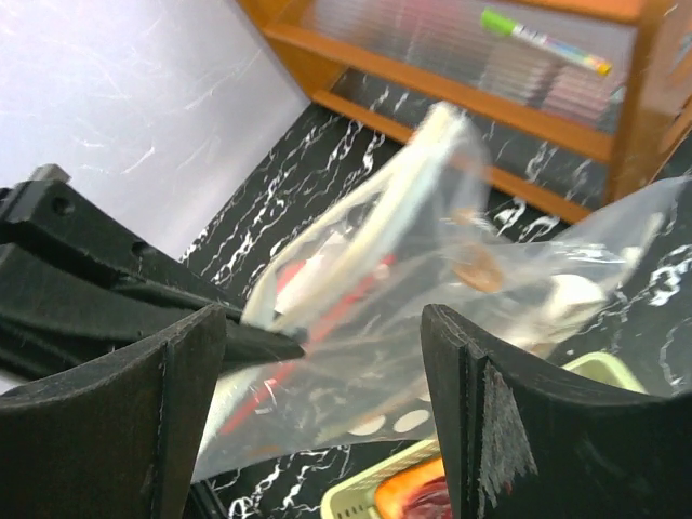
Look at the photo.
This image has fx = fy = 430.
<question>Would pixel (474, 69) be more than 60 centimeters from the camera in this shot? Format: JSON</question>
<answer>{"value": false}</answer>
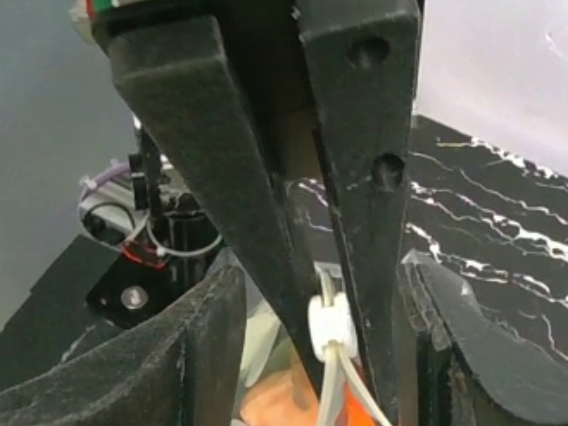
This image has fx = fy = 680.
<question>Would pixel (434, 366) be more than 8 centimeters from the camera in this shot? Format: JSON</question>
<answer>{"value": true}</answer>
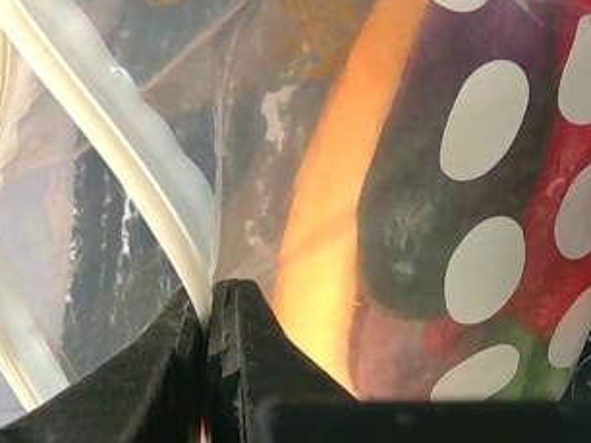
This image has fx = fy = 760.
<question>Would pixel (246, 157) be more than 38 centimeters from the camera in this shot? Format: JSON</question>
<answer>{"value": false}</answer>
